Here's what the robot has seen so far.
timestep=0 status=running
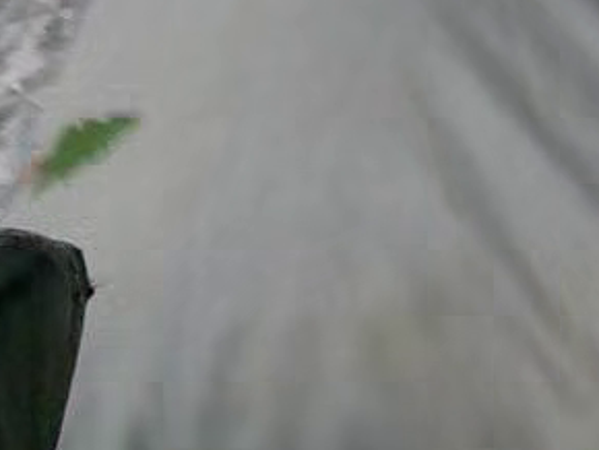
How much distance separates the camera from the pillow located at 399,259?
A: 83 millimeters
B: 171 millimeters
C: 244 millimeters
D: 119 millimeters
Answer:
C
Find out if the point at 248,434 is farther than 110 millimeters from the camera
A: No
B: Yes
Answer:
B
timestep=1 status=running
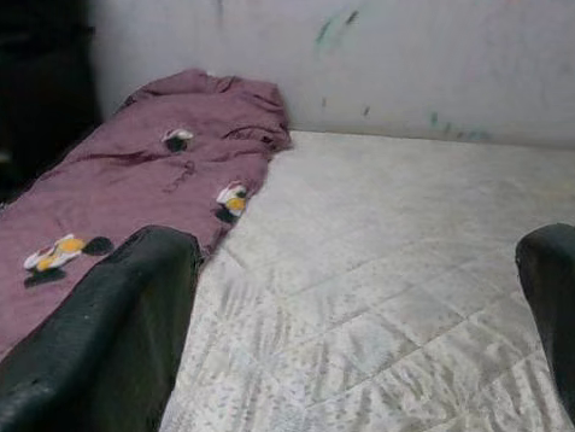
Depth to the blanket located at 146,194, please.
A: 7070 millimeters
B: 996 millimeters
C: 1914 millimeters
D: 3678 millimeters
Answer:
B
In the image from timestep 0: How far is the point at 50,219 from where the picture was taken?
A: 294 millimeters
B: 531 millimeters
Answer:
A
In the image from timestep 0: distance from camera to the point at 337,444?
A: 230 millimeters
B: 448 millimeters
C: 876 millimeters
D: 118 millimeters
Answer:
A
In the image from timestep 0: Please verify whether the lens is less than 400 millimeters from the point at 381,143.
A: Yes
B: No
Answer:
A
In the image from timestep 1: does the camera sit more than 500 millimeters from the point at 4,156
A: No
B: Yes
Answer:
B
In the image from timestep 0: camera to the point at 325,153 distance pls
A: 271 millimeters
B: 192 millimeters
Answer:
A
